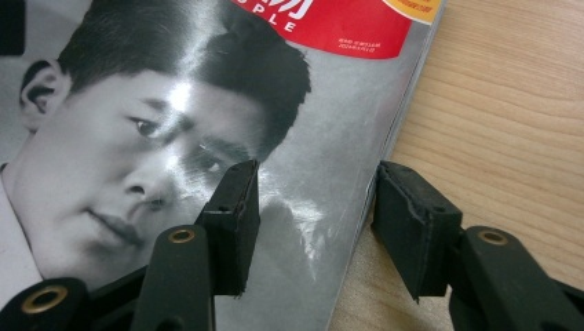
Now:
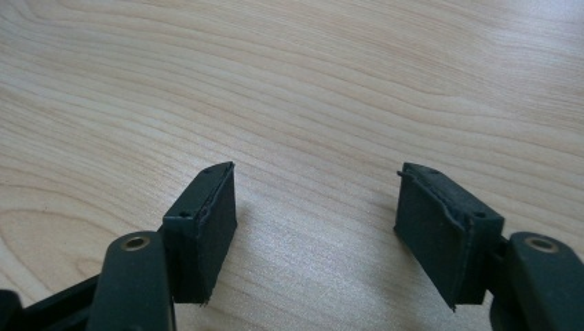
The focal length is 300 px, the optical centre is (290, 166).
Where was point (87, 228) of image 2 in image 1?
hidden
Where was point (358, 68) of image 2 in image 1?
[469, 73]
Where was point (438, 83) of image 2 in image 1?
[563, 87]
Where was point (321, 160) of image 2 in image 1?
[444, 170]
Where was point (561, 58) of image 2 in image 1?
out of view
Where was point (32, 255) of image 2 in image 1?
hidden
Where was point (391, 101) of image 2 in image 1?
[511, 108]
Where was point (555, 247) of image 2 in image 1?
on the gripper
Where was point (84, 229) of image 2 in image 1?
hidden
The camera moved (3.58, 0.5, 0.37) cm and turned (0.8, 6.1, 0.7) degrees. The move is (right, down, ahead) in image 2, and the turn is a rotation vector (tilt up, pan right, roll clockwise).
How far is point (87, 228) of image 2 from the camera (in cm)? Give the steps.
Match in image 1: hidden, so can't triangulate
Depth ≈ 10.7 cm
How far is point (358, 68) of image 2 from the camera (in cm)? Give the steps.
Match in image 1: (469, 73)
Lens distortion: small
Corrected for the turn = (469, 73) rotated by (-0.8, -6.1, -0.7) degrees = (426, 81)
Shift in x = 426 − 358 = 68 px
Pixels from centre = 426 − 290 = 136 px
Depth = (focal length × move right − pixels from centre × move ahead) ÷ shift = (300 × 3.58 − 136 × 0.37) ÷ 68 = (1074 − 50.32) ÷ 68 = 1023.68 ÷ 68 = 15.1 cm
